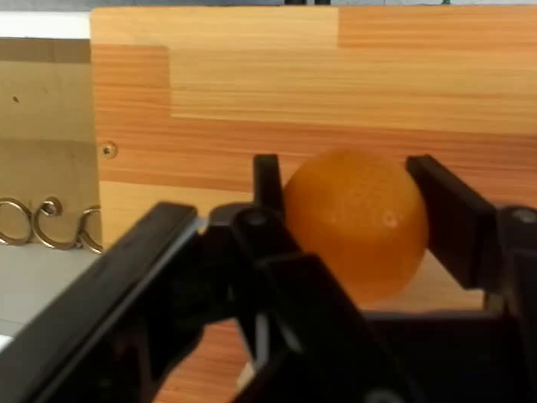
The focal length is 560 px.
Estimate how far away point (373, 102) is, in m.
0.22
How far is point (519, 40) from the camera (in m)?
0.20
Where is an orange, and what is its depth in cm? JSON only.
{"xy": [355, 202], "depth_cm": 14.9}
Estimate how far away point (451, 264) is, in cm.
14.0
